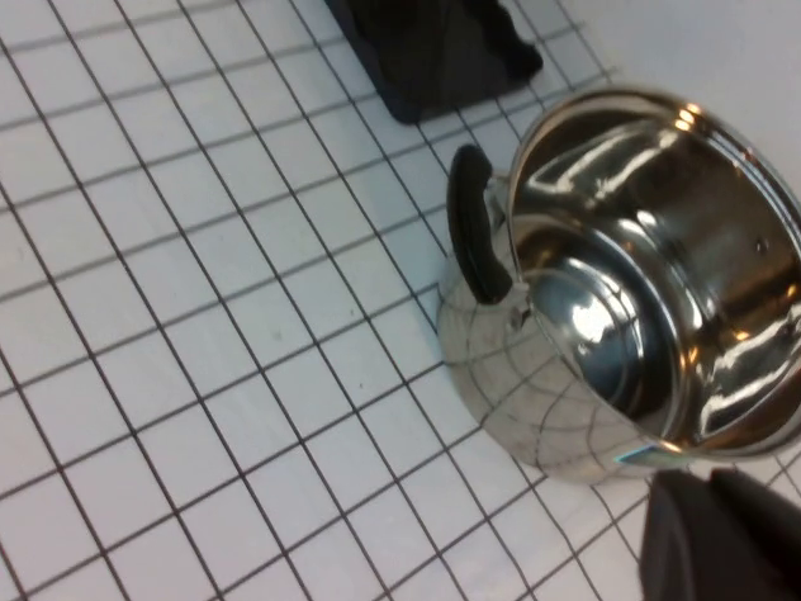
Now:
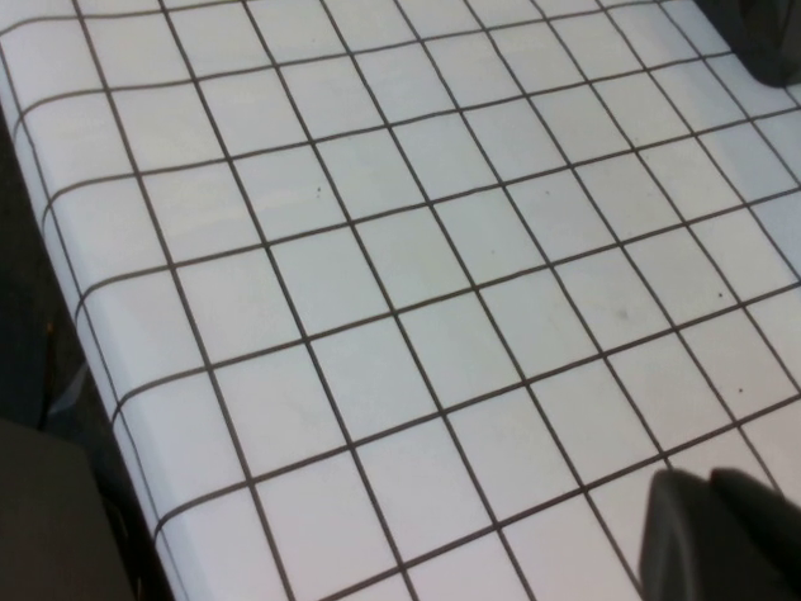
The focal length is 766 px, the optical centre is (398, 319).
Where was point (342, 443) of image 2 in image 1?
[50, 468]
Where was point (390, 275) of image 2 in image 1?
[85, 324]
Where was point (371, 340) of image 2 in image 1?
[71, 381]
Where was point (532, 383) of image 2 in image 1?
[205, 399]
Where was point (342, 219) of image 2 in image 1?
[40, 279]
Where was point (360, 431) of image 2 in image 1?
[64, 457]
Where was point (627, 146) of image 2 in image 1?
[287, 189]
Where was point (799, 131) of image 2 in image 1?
[424, 164]
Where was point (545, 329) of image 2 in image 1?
[216, 354]
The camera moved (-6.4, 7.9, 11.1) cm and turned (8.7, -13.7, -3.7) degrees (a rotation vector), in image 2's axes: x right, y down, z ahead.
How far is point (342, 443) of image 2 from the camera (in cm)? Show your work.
Match in image 1: (50, 468)
Lens distortion: small
Corrected for the turn = (50, 468) rotated by (-8.7, 13.7, 3.7) degrees = (232, 561)
Disparity in y = 561 - 443 = 118 px
Pixels from centre = 561 - 319 = 242 px
Depth = (focal length * move down - pixels from centre * move ahead) / disparity = (766 * 7.9 - 242 * 11.1) / 118 = (6051.4 - 2686.2) / 118 = 3365.2 / 118 = 28.5 cm
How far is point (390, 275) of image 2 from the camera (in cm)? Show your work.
Match in image 1: (85, 324)
Lens distortion: small
Corrected for the turn = (85, 324) rotated by (-8.7, 13.7, 3.7) degrees = (278, 424)
Disparity in y = 424 - 275 = 149 px
Pixels from centre = 424 - 319 = 105 px
Depth = (focal length * move down - pixels from centre * move ahead) / disparity = (766 * 7.9 - 105 * 11.1) / 149 = (6051.4 - 1165.5) / 149 = 4885.9 / 149 = 32.8 cm
